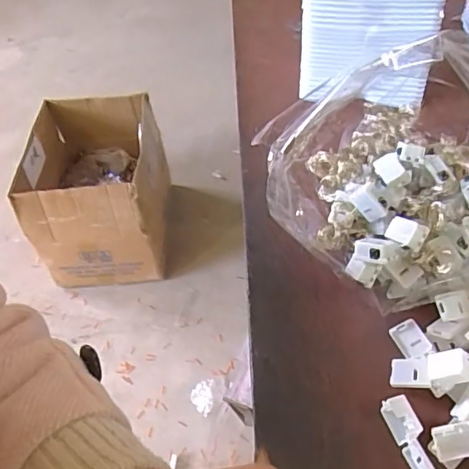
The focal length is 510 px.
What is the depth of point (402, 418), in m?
0.318
